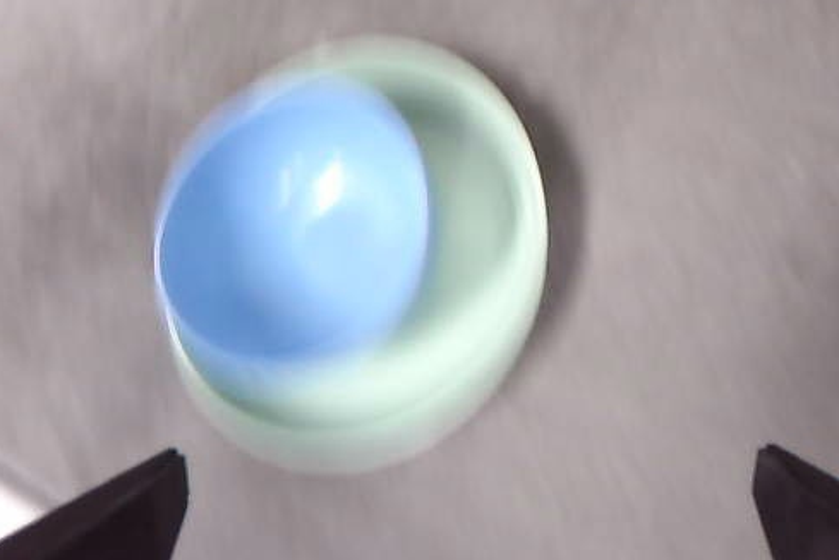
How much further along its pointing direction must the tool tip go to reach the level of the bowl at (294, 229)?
About 0.262 m.
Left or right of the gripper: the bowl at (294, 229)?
Left.
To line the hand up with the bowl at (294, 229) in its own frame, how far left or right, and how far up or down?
0.087 m left and 0.040 m down.
